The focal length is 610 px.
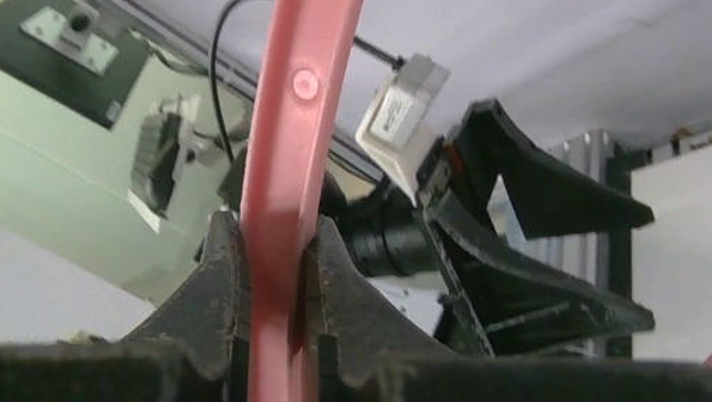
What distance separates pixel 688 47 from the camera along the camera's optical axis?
0.630 m

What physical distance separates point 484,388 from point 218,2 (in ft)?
2.511

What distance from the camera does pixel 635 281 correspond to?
2.043 feet

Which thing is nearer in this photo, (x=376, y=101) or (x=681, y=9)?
(x=376, y=101)

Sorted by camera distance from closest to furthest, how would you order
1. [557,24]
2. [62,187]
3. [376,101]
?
[376,101] → [557,24] → [62,187]

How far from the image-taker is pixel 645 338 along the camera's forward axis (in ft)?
1.928

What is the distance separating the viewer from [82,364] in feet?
0.107

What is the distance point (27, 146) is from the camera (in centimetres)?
158.3

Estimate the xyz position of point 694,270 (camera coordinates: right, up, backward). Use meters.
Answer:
(0.301, -0.061, -0.582)

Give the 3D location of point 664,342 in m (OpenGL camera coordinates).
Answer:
(0.267, -0.122, -0.570)

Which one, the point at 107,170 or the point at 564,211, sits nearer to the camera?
the point at 564,211

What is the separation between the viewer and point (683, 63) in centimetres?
65.0

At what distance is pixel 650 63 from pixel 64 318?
1836 millimetres

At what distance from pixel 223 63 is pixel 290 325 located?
776 mm

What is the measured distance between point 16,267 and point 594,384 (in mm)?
2145

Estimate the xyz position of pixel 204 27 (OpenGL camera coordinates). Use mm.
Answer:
(-201, 231, -775)

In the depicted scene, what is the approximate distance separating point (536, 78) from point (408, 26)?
0.523ft

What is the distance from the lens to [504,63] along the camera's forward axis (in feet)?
2.325

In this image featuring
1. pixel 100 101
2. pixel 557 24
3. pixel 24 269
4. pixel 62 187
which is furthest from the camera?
pixel 24 269

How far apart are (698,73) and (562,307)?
0.455m

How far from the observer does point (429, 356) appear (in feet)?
0.261

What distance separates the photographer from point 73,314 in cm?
192.0
